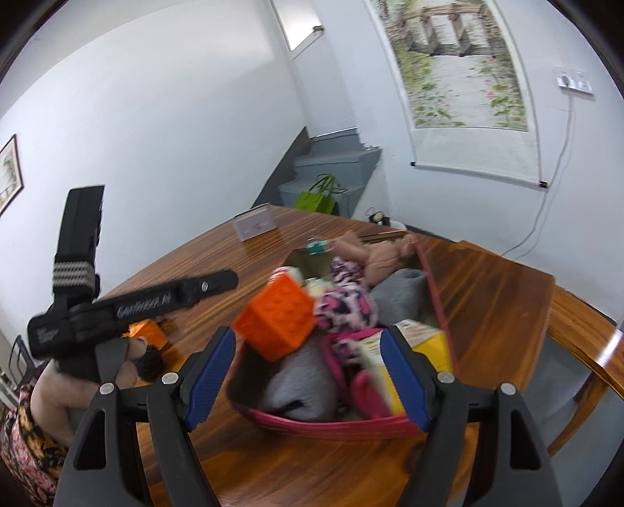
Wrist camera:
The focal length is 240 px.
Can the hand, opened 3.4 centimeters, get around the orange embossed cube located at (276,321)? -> nope
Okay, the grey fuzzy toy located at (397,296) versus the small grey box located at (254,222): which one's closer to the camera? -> the grey fuzzy toy
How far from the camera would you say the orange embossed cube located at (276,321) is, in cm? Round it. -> 19 centimeters
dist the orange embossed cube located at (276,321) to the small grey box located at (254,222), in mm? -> 479 millimeters
